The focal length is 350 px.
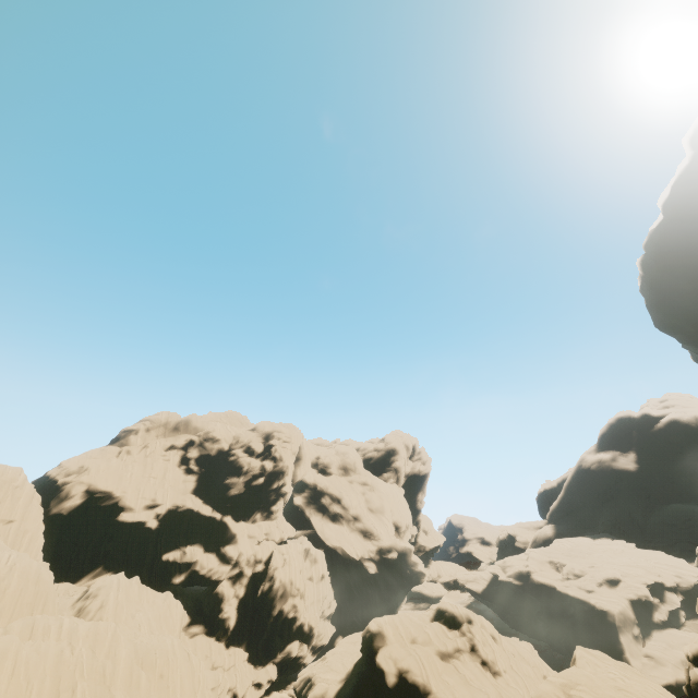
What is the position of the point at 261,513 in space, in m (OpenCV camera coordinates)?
(-14.69, 27.47, 58.41)

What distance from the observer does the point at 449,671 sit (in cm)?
2983

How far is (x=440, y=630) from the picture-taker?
33.1 m

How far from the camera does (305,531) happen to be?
71.7 meters

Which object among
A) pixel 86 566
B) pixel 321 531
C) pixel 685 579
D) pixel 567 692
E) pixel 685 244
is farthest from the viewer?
pixel 321 531

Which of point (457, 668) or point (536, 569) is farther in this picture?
point (536, 569)

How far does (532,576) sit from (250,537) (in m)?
47.8

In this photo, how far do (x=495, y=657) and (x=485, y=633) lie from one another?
1.79 metres

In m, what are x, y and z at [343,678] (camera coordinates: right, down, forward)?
(-0.57, 31.61, 33.44)

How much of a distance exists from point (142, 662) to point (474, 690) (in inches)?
1086

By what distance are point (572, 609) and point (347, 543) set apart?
37.4m

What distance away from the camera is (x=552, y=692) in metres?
17.2

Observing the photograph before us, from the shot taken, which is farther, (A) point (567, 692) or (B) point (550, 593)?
(B) point (550, 593)

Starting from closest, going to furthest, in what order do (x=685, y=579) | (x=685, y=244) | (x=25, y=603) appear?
1. (x=685, y=244)
2. (x=25, y=603)
3. (x=685, y=579)

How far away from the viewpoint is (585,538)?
71.4 m

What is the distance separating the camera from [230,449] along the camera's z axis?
64.6 m

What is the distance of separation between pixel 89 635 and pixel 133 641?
7.02 meters

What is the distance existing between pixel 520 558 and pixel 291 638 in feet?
141

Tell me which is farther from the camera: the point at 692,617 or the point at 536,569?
the point at 536,569

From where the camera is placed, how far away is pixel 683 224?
89.6 ft

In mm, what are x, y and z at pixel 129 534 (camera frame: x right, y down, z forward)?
(-31209, 26408, 49562)

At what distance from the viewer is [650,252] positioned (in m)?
30.3

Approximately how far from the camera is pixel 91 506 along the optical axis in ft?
160
